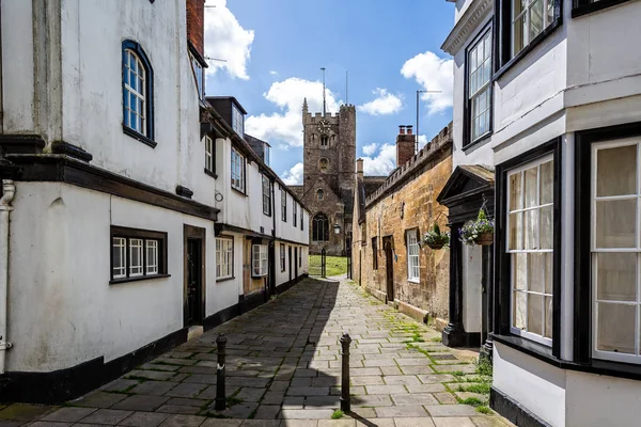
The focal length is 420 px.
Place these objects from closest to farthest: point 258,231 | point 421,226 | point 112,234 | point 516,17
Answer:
point 516,17
point 112,234
point 421,226
point 258,231

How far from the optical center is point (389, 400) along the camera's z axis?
5.47 m

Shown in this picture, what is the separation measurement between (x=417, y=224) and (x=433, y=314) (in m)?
2.48

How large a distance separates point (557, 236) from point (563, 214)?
227 millimetres

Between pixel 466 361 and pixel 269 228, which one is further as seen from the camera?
pixel 269 228

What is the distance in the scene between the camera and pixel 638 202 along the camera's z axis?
3607 mm

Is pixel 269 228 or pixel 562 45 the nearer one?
pixel 562 45

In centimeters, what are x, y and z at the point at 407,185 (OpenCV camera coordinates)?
(266, -87, 1285)

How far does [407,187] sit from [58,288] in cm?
973

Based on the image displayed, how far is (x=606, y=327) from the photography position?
3.79m

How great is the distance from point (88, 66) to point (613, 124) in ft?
21.1

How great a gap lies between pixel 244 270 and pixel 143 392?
27.6 ft

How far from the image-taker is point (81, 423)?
15.7 feet

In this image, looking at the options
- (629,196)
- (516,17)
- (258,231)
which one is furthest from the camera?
(258,231)

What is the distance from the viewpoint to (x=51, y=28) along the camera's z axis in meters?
5.42

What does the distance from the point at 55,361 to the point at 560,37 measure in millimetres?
6782

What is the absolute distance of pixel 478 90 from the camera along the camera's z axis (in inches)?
303

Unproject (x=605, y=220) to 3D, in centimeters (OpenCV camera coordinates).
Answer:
(259, 6, 383)

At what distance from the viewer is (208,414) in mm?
5082

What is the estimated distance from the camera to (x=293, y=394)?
5.80 meters

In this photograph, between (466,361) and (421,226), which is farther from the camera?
(421,226)

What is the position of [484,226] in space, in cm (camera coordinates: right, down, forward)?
(242, 20, 620)

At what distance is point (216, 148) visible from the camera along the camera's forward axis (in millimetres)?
11875
